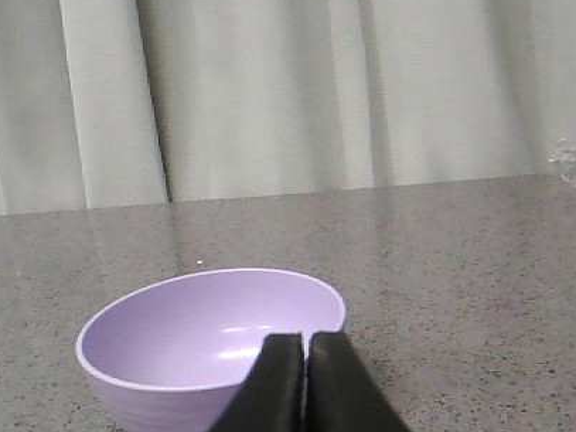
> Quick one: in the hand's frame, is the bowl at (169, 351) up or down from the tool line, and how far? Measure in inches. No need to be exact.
6 in down
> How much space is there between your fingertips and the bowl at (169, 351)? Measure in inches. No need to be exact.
Around 11 in
